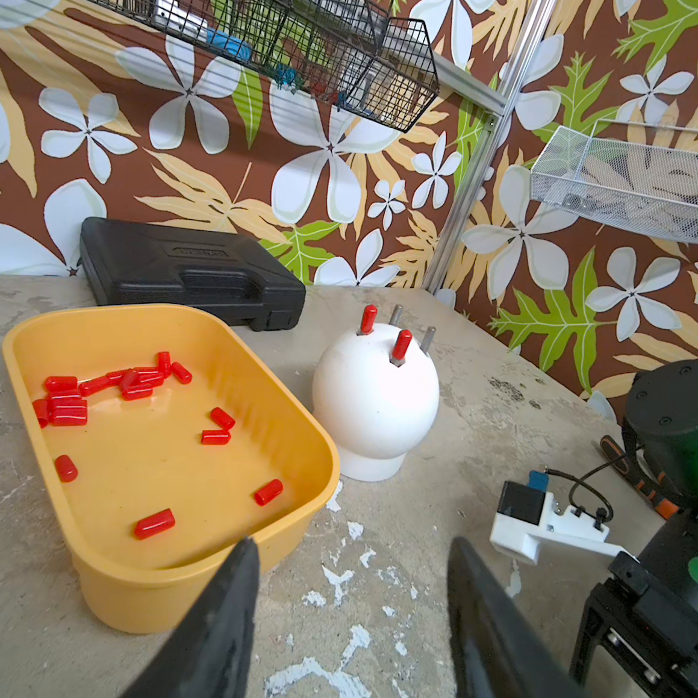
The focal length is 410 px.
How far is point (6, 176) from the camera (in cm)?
45.1
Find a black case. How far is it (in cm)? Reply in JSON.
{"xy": [210, 271], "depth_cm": 48.6}
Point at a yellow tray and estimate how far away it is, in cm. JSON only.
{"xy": [146, 465], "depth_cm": 30.4}
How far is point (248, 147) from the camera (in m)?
0.59
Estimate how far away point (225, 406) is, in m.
0.38
